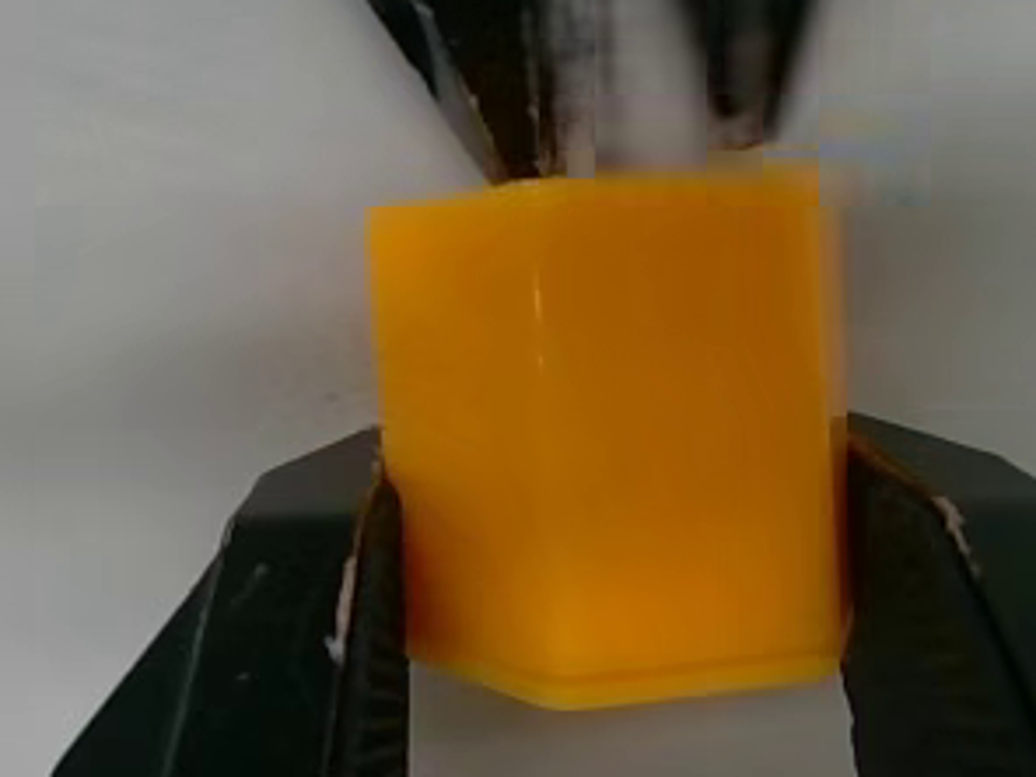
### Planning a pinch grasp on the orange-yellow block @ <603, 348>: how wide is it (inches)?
roughly 1.1 in

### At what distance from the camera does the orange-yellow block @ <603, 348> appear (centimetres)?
Around 8.0 cm.

